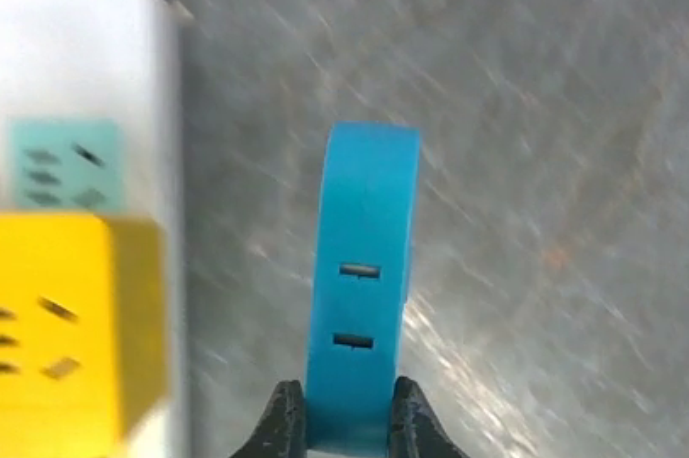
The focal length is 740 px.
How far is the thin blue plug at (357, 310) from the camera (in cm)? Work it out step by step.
Actual span ~ 6.0 cm
Opposite edges: (344, 456), (374, 125)
Span in the image = sqrt((374 - 344)**2 + (456 - 125)**2) = 332 px
Distance from the camera = focal length * actual span / span in the image = 740 * 6.0 / 332 = 13.4 cm
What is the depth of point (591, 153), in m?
0.261
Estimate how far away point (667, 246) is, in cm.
26.6
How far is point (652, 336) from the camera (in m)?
0.269
